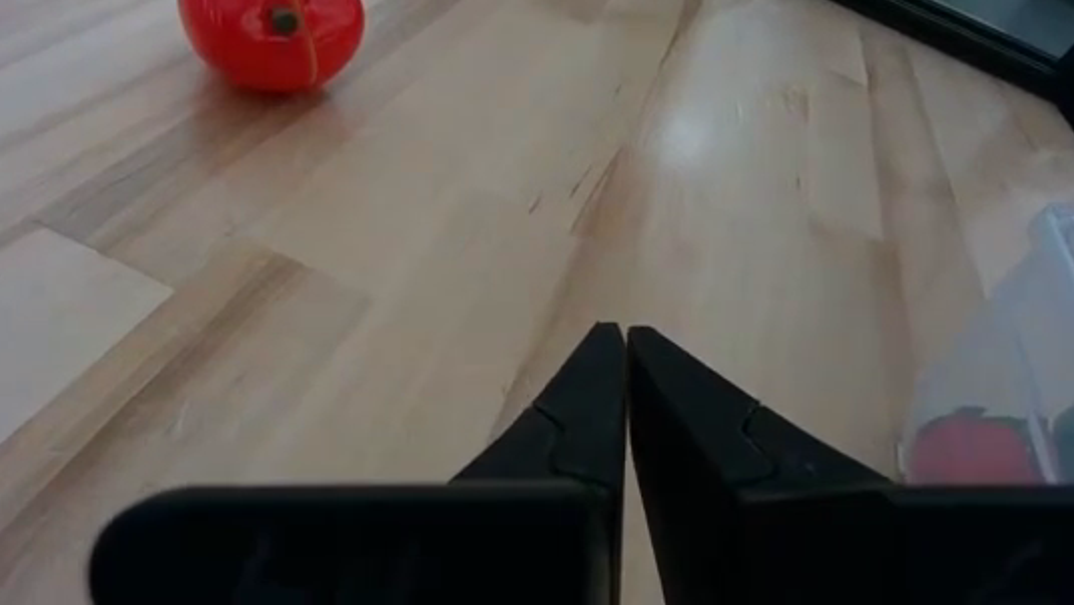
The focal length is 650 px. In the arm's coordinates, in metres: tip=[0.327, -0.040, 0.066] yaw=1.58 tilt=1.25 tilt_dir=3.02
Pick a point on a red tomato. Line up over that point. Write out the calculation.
Red tomato: pixel (269, 1)
Going straight down, the gripper lands at: (499, 553)
Gap right in the image ≈ -0.105 m
Gap up in the image ≈ 0.143 m
Image right, in the arm's axes = (cos(yaw), sin(yaw)) = (cos(1.58), sin(1.58)) = (-0.009, 1.000)
Image up, in the arm's axes = (-sin(yaw), cos(yaw)) = (-1.000, -0.009)
Move = gap right · image right + gap up · image up = -0.105 · (-0.009, 1.000) + 0.143 · (-1.000, -0.009) = (-0.142, -0.106) m
Goal = tip + move = (0.327, -0.040) + (-0.142, -0.106) = (0.185, -0.146) m
Length of the move = √((-0.142)² + (-0.106)²) = 0.177 m
Lined up to begin with (within 0.02 m)? 0.177 ≥ 0.02, so no
